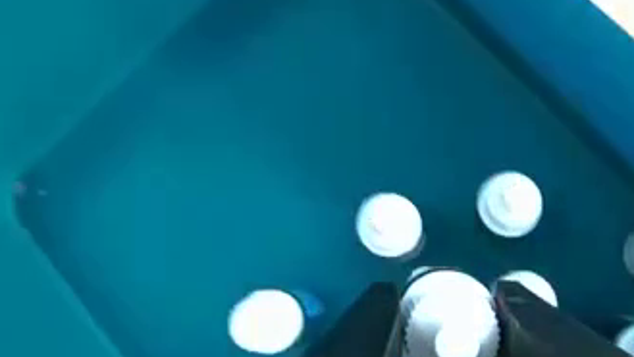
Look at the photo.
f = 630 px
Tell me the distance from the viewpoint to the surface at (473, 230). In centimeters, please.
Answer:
About 20.5 centimeters
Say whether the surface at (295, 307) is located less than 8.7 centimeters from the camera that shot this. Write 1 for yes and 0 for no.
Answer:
0
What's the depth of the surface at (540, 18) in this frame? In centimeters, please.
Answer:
About 17.2 centimeters
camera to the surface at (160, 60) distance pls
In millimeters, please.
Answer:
About 242 millimeters
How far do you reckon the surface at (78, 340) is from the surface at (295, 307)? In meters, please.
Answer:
About 0.086 meters
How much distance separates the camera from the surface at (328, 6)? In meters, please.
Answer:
About 0.230 meters
